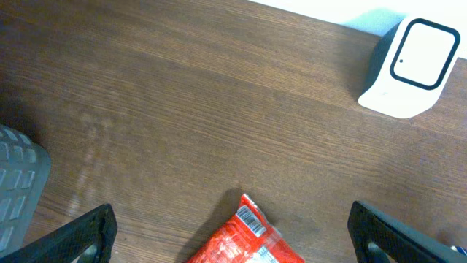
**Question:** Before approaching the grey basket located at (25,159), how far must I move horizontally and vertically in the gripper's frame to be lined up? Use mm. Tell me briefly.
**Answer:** Go 255 millimetres left and 83 millimetres down.

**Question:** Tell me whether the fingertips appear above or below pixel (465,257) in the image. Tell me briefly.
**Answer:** In the image, the fingertips are above pixel (465,257).

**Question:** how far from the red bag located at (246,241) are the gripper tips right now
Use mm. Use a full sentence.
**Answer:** The gap between the jaw tips and the red bag is about 228 millimetres.

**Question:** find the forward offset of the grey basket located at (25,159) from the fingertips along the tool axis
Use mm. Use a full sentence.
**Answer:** Counting only the direction the gripper points, the grey basket is ahead of the jaw tips by 170 millimetres.

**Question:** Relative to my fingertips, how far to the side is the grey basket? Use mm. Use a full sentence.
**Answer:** Laterally, the grey basket lies away from the gripper tips by 255 millimetres left.

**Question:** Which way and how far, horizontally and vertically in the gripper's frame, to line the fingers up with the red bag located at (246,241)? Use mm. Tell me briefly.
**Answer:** Move the gripper 16 millimetres right and 182 millimetres down.

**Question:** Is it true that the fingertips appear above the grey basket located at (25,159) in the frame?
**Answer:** No.

